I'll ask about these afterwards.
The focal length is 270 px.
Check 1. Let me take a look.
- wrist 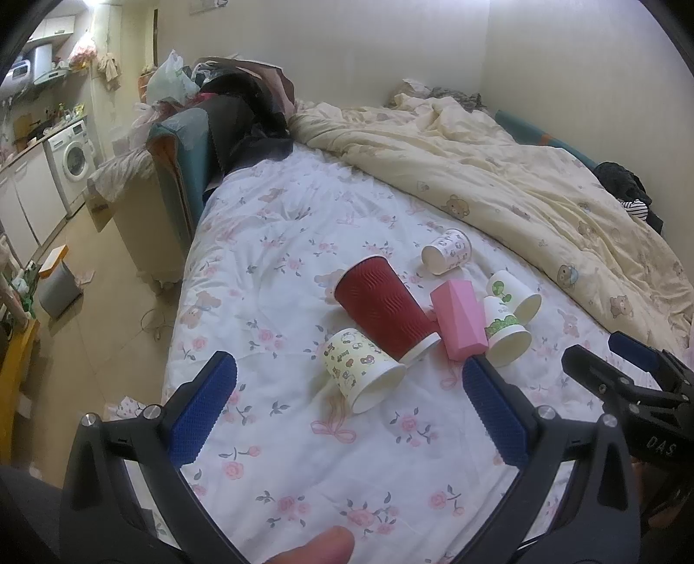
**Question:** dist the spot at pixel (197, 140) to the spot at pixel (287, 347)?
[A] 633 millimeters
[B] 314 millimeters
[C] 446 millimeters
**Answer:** [C]

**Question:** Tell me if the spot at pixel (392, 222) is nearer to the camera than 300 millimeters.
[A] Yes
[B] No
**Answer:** [B]

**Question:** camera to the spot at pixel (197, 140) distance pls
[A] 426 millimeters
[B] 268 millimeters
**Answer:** [A]

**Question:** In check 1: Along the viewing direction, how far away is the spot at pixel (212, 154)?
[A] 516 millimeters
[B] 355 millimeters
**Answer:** [A]

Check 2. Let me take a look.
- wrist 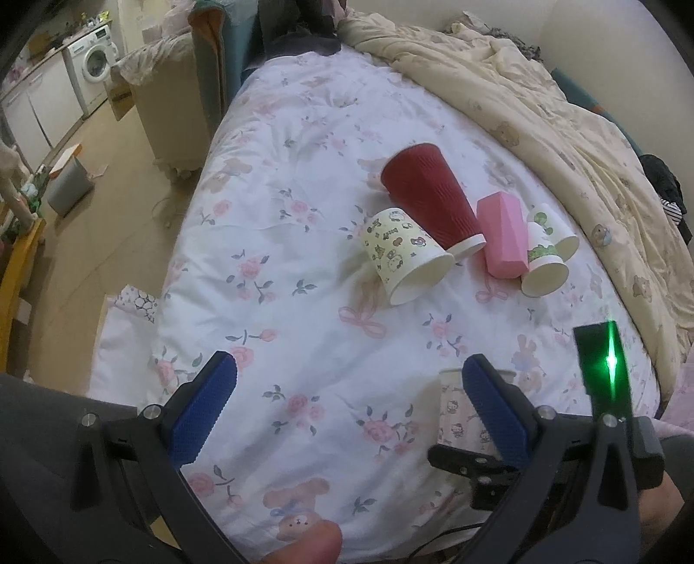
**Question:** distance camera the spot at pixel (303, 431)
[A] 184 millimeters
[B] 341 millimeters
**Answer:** [A]

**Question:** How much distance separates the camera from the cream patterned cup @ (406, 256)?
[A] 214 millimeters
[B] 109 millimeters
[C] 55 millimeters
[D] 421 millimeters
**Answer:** [A]

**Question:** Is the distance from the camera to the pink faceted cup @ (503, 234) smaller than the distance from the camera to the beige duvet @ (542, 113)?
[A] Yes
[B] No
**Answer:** [A]

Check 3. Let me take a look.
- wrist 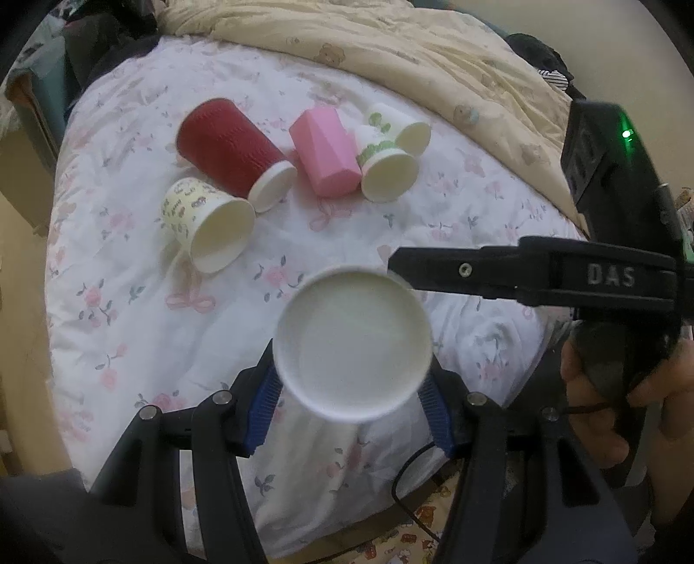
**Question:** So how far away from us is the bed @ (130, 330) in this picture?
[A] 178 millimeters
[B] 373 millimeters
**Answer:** [A]

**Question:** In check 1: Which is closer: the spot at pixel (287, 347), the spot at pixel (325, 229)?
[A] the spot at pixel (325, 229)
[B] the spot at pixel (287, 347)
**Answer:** [B]

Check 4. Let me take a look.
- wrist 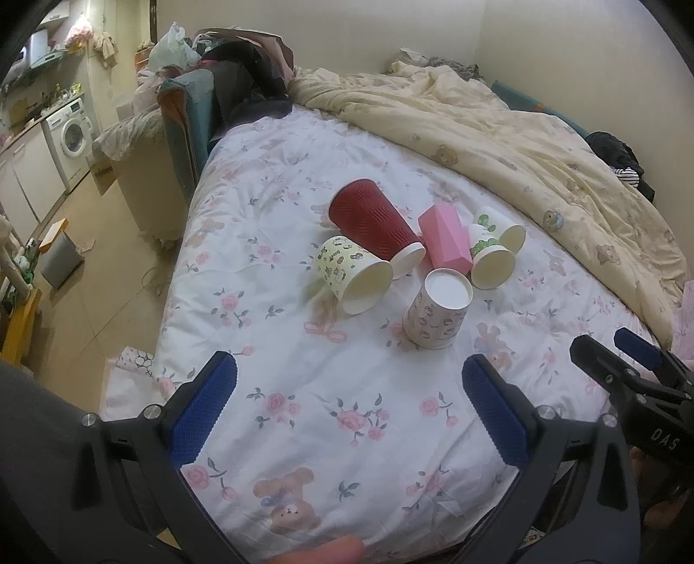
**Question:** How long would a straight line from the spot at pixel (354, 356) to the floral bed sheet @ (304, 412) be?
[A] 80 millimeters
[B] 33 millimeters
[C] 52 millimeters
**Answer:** [A]

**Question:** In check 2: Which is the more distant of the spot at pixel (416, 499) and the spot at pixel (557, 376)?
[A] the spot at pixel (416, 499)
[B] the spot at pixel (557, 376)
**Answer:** [B]

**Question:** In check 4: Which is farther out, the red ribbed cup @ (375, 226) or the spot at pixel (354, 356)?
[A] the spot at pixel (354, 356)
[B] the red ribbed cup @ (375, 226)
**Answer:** [B]

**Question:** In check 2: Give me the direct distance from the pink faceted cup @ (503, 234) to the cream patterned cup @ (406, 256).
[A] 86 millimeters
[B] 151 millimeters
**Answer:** [B]

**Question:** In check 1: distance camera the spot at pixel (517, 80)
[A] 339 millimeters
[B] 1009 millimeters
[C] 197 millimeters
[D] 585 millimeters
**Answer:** [B]

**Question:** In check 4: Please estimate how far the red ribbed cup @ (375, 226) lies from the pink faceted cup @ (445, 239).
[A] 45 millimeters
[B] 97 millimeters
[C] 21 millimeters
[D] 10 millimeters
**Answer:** [B]

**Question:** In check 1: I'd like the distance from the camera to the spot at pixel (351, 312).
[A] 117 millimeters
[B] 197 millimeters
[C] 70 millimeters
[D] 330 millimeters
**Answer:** [D]

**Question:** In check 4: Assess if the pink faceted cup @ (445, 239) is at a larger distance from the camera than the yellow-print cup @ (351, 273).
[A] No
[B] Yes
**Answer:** [B]

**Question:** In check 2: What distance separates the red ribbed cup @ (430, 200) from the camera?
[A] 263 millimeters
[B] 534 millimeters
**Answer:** [A]

